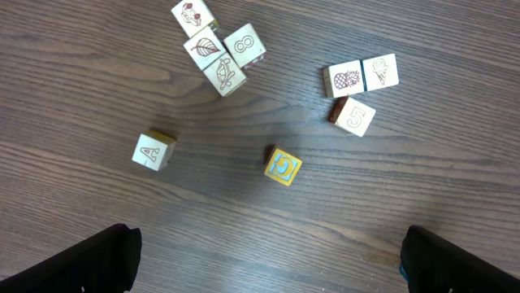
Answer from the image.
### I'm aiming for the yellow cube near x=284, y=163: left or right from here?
Should be right.

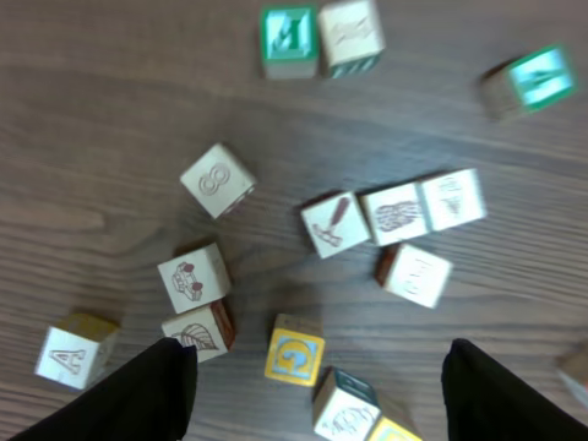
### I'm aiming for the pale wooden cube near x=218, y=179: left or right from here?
Should be left.

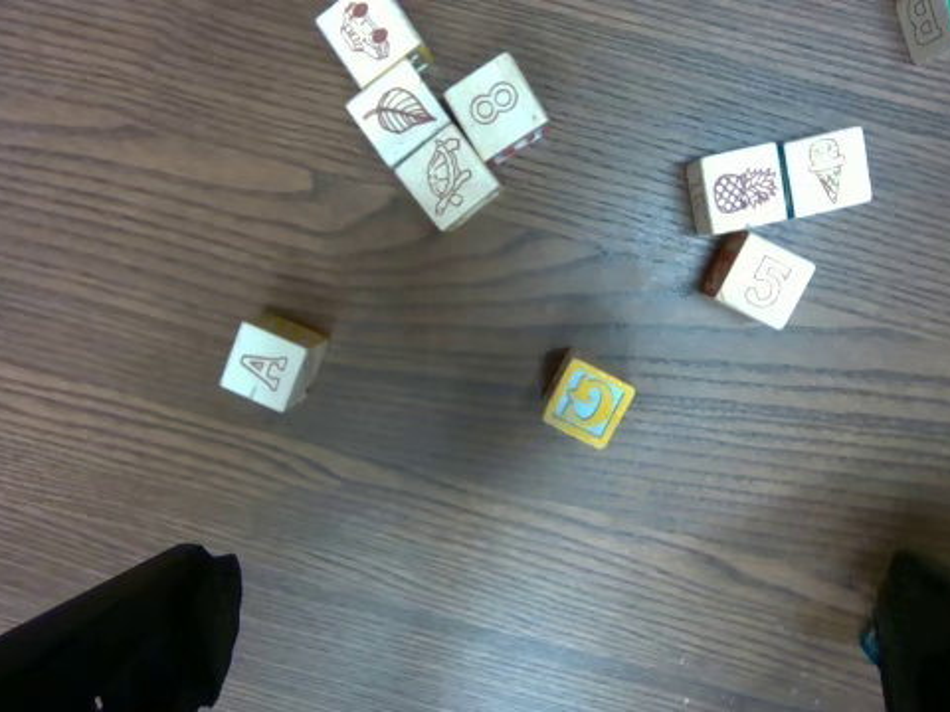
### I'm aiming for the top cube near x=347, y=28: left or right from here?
Should be left.

